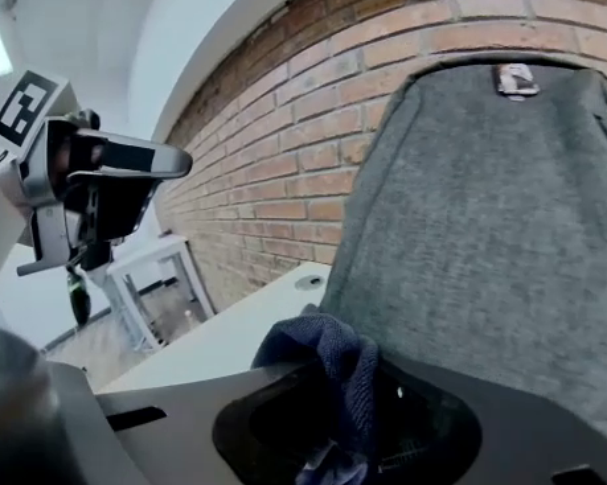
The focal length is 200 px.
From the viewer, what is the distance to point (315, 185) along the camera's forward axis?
0.463 m

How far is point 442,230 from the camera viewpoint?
0.315ft

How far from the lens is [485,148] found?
0.327 ft

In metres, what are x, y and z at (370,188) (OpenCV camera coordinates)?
(0.053, -0.045, 0.153)

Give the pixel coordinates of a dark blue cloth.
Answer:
(332, 378)

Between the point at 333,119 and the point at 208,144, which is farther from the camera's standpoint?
the point at 208,144

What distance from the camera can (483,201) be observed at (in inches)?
3.34

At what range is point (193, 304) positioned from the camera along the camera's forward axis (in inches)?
81.11

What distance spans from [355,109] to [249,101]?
1.220 ft

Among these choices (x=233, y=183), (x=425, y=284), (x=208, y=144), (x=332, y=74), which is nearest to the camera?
(x=425, y=284)

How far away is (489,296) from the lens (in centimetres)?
6.8

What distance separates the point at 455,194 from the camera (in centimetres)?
9.9

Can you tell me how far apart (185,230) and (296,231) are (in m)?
1.246

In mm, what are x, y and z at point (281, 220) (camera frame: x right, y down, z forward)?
(-66, -66, 595)

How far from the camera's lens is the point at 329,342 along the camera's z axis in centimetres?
8.8

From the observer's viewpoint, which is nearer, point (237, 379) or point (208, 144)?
point (237, 379)

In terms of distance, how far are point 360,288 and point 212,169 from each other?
893 mm

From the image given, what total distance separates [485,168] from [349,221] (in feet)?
0.351
